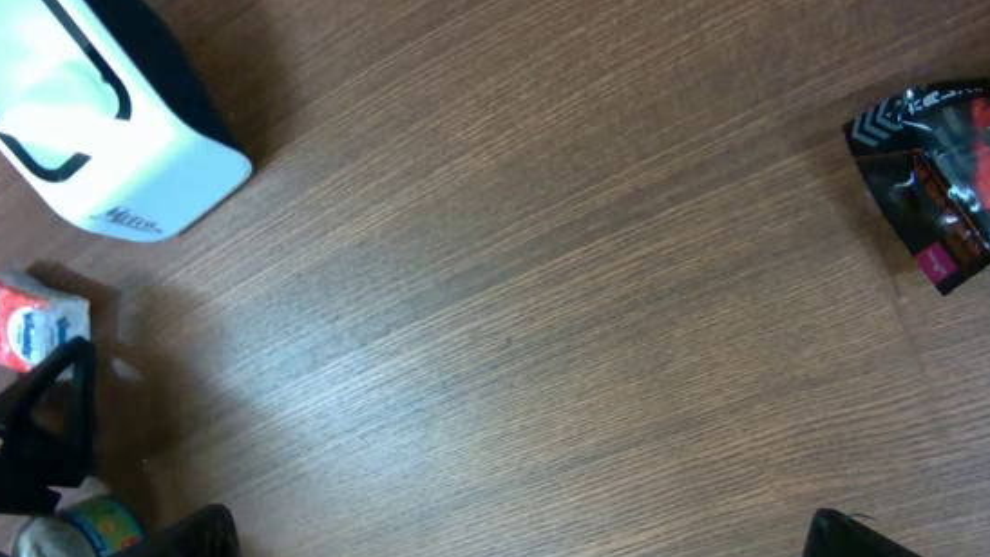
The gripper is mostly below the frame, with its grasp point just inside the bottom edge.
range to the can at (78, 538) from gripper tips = 0.375 metres
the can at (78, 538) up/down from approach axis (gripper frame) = 0.190 metres down
